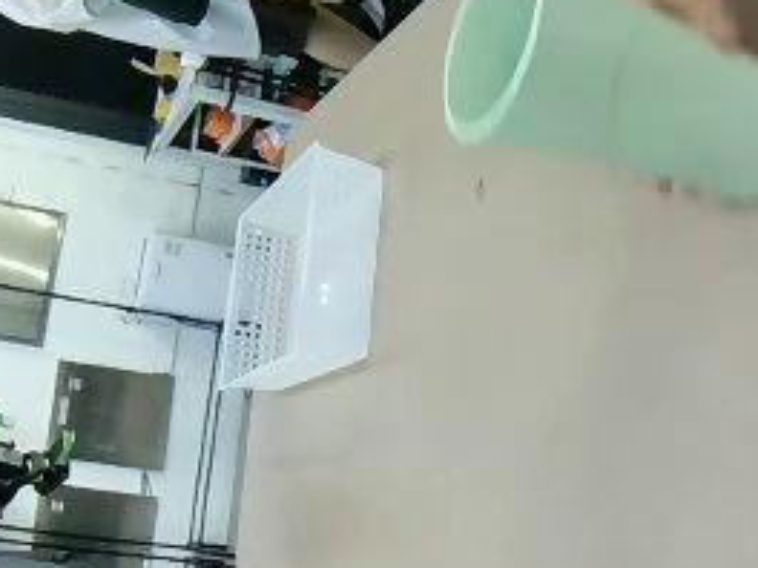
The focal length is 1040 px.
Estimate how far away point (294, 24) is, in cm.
266.4
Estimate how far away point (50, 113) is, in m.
4.411
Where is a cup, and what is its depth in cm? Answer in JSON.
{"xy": [630, 90], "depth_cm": 42.2}
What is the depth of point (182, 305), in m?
4.432
